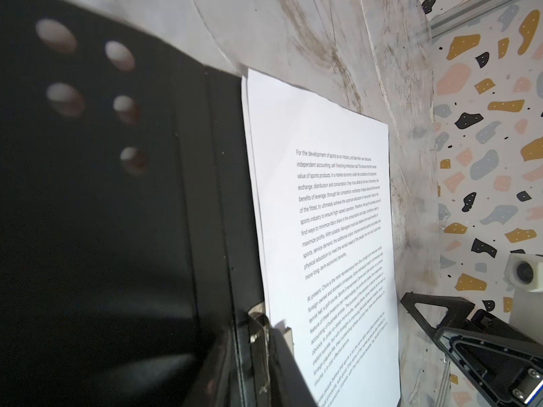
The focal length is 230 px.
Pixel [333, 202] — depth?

17.0 centimeters.

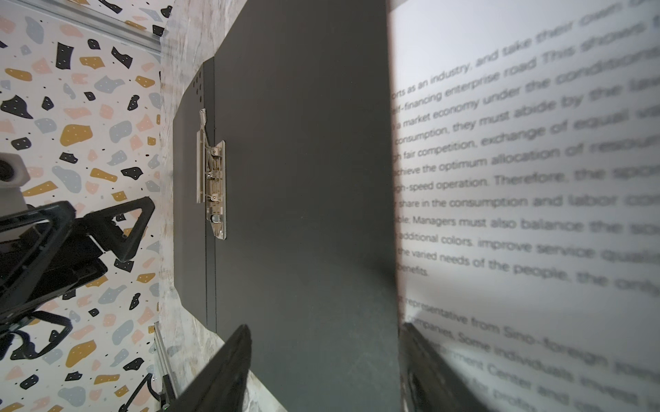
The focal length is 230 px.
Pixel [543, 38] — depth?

6.6 centimeters.

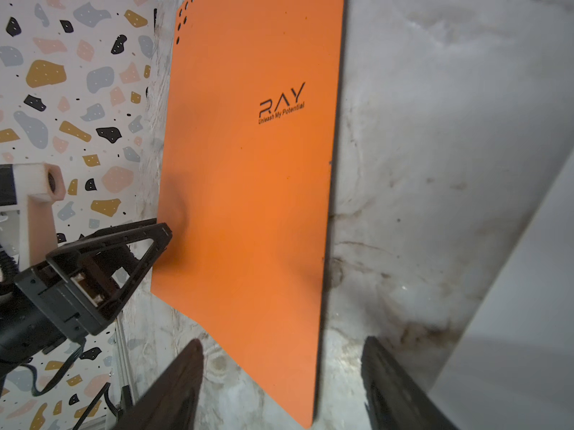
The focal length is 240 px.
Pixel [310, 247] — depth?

12.1 centimeters.

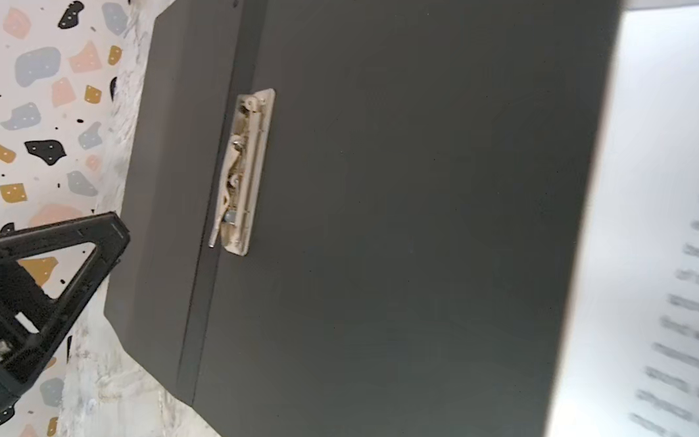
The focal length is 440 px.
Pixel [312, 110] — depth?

25.0 centimeters.

